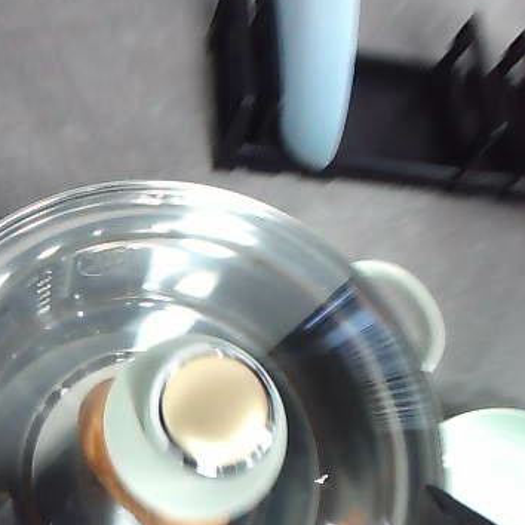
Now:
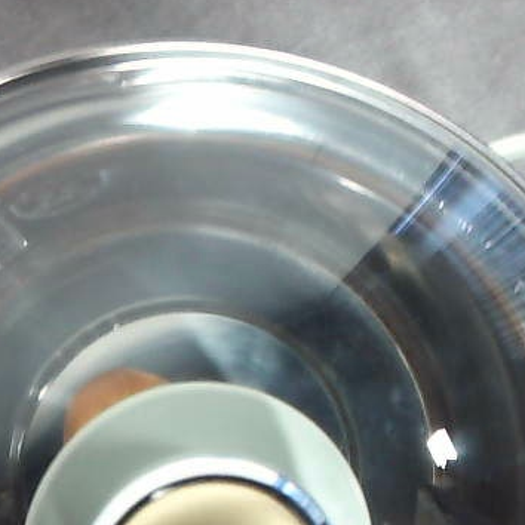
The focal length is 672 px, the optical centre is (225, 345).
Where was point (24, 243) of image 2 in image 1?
[76, 287]
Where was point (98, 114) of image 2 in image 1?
[144, 214]
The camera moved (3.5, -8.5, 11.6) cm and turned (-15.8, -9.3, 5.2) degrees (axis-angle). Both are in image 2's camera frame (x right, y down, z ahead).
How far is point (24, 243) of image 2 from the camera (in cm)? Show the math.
Same point in image 1: (76, 287)
Lens distortion: small
Without the rotation = (76, 287) rotated by (15.8, 9.3, -5.2) degrees = (169, 104)
Parallax in x = 169 - 24 = 145 px
Pixels from centre = 169 - 225 = -56 px
Depth = (focal length * move right - pixels from centre * move ahead) / parallax = (672 * 3.5 - (-56) * 11.6) / 145 = (2352 - (-649.6)) / 145 = 3001.6 / 145 = 20.7 cm
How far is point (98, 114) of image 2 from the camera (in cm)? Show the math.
Same point in image 1: (144, 214)
Lens distortion: small
Without the rotation = (144, 214) rotated by (15.8, 9.3, -5.2) degrees = (230, 11)
Parallax in x = 230 - 98 = 132 px
Pixels from centre = 230 - 225 = 5 px
Depth = (focal length * move right - pixels from centre * move ahead) / parallax = (672 * 3.5 - 5 * 11.6) / 132 = (2352 - 58) / 132 = 2294 / 132 = 17.4 cm
